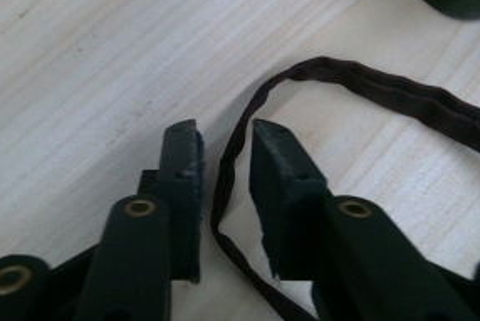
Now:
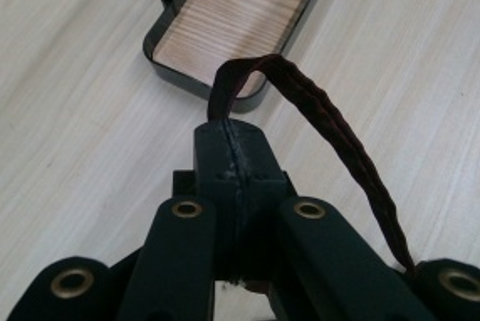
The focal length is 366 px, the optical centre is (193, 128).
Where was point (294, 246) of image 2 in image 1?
on the gripper
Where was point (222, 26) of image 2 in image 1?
out of view
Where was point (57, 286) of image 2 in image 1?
on the gripper
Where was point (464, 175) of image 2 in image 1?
out of view
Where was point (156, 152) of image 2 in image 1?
[259, 50]
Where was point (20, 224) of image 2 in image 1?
out of view
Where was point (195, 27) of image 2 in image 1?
out of view
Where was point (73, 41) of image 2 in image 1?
out of view
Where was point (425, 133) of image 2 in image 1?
out of view
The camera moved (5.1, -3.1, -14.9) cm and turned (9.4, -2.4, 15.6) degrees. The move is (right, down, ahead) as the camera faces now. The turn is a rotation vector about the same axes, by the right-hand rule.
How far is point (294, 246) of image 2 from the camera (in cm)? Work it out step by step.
In image 1: it moves with the camera, so can't triangulate
Estimated depth ≈ 6.8 cm
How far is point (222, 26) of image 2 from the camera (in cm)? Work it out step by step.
In image 1: out of view, so can't triangulate
Estimated depth ≈ 29.7 cm
